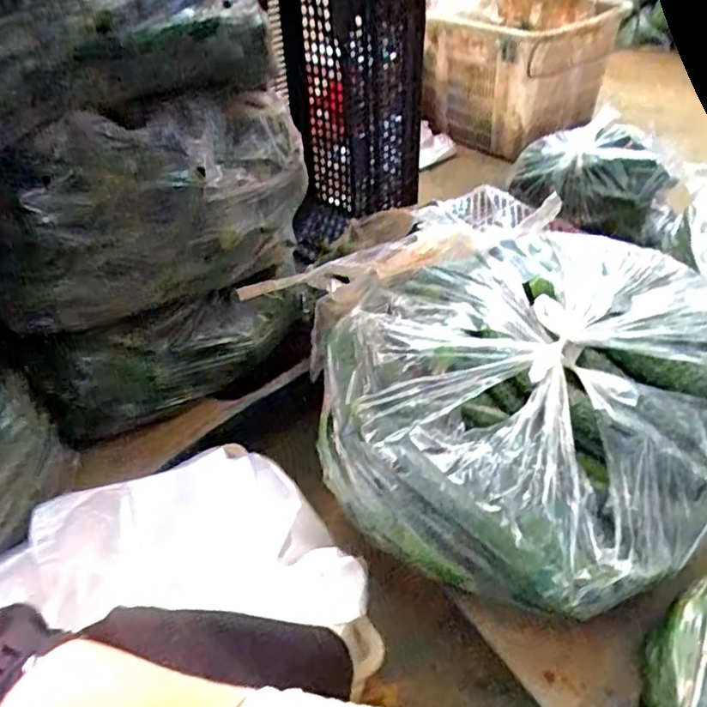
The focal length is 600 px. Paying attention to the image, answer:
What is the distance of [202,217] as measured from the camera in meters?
0.74

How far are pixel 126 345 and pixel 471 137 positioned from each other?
1.52 metres

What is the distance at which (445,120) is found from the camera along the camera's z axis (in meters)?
1.93

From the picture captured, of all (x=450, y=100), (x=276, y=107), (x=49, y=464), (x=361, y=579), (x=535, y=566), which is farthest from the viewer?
(x=450, y=100)

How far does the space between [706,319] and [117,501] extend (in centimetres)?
70.5

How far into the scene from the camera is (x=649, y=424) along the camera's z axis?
0.58 meters

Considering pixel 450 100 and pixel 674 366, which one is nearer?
pixel 674 366

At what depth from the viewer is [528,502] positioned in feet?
1.75

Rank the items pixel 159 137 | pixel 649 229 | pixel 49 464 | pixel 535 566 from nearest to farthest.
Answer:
pixel 535 566
pixel 159 137
pixel 49 464
pixel 649 229

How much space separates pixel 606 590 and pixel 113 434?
64.7 cm

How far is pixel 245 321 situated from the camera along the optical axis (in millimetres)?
903

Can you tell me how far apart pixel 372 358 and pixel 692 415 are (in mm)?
323

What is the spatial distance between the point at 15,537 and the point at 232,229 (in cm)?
46.1

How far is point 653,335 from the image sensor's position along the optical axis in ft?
2.02

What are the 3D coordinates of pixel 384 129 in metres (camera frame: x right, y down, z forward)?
(0.068, -0.486, 1.308)

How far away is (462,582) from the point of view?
22.81 inches

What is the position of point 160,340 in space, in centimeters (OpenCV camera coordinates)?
(-26.1, -1.8, 81.2)

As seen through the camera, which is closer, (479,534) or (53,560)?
(479,534)

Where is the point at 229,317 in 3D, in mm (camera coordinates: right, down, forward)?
(-180, -53, 874)

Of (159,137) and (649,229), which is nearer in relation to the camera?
(159,137)

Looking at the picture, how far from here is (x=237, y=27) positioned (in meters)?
0.80

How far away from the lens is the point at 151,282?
2.490 ft

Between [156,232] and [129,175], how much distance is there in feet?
0.24
